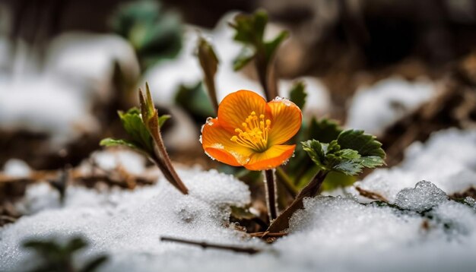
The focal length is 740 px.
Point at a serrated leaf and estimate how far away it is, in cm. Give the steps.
Pixel: (255, 39)
Endpoints: (250, 14), (264, 66)
Span in the image = √((264 - 250)² + (66 - 14)²) = 54 px
True span ≈ 2.3 cm
Distance = focal length · true span / span in the image = 740 · 2.3 / 54 = 31.5 cm
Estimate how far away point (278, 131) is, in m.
0.259
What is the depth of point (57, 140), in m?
0.452
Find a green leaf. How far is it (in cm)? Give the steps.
Pixel: (346, 153)
Endpoints: (307, 153), (384, 152)
Span in the image = √((384 - 307)² + (153 - 152)²) = 77 px
True span ≈ 2.6 cm
Distance = focal length · true span / span in the image = 740 · 2.6 / 77 = 25.0 cm
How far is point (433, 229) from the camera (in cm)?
22.8
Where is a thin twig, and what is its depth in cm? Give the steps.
Pixel: (212, 245)
Endpoints: (160, 238), (260, 251)
Span in the image = √((260 - 160)² + (251 - 238)²) = 101 px
True span ≈ 3.1 cm
Distance = focal length · true span / span in the image = 740 · 3.1 / 101 = 22.7 cm
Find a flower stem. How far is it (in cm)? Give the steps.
Pixel: (298, 203)
Endpoints: (271, 232), (326, 171)
Span in the image = √((326 - 271)² + (232 - 171)²) = 82 px
True span ≈ 2.8 cm
Distance = focal length · true span / span in the image = 740 · 2.8 / 82 = 25.3 cm
